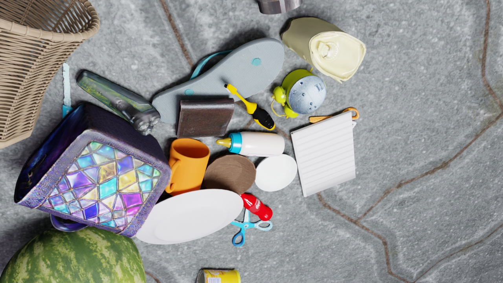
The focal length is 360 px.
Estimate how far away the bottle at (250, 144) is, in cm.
75.6
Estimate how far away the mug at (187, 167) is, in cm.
71.1
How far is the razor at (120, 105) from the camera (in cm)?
62.5
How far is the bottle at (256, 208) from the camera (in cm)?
86.1
